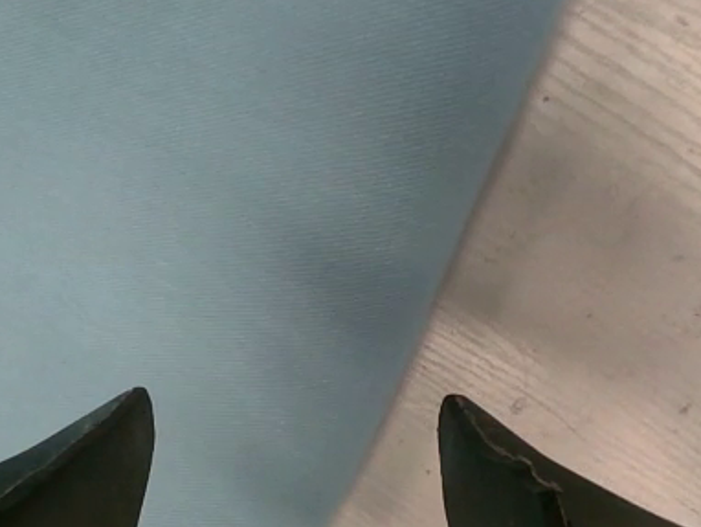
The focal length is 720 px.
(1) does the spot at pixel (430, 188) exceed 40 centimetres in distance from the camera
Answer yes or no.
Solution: no
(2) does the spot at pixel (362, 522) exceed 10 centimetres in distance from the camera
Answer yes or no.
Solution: yes
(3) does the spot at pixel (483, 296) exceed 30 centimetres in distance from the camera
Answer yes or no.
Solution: no
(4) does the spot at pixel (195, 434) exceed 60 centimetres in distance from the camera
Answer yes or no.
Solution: no
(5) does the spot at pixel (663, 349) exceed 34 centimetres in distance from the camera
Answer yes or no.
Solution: no
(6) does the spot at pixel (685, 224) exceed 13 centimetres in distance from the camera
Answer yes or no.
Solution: yes
